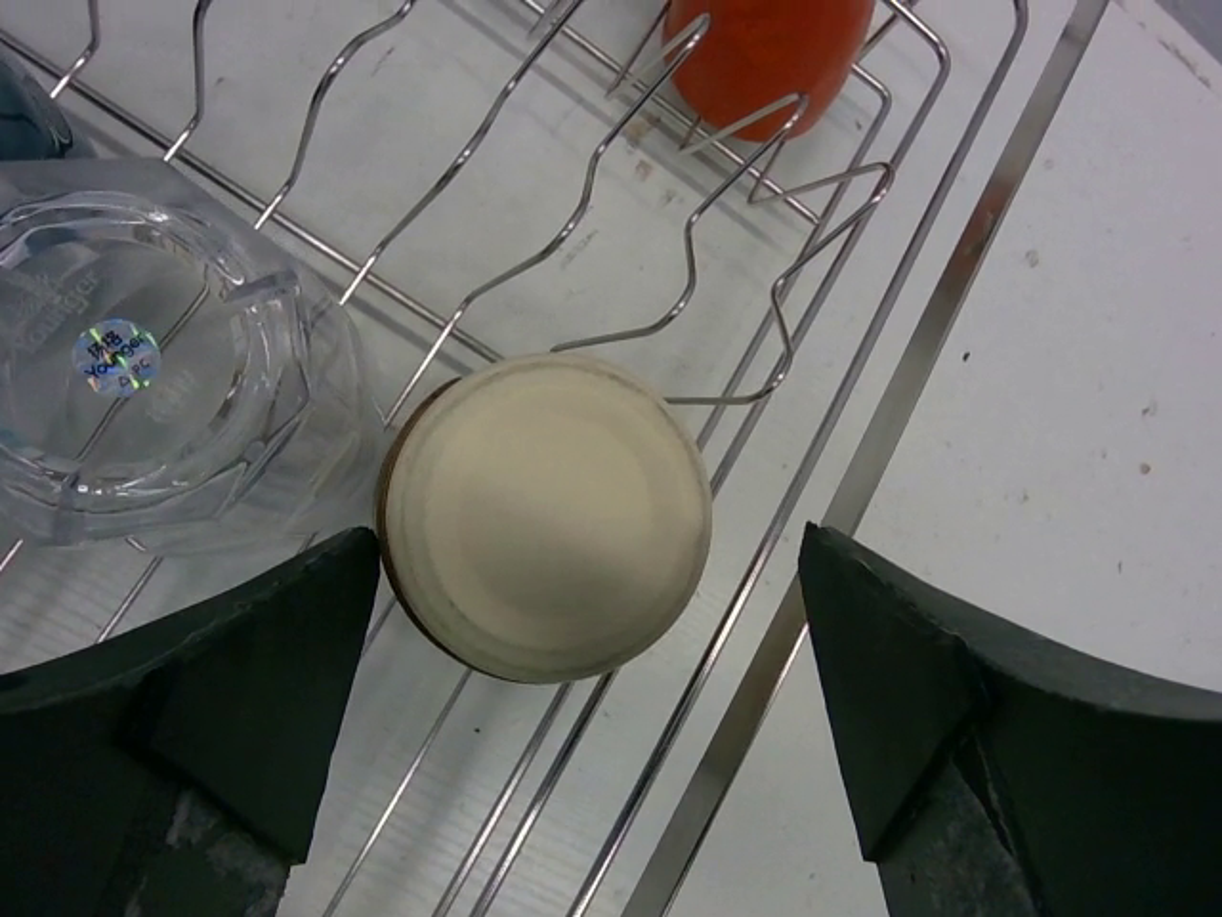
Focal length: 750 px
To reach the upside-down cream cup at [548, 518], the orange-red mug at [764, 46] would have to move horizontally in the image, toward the left.
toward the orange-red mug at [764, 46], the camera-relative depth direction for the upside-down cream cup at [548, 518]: farther
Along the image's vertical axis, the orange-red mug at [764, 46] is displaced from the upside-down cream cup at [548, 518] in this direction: up.
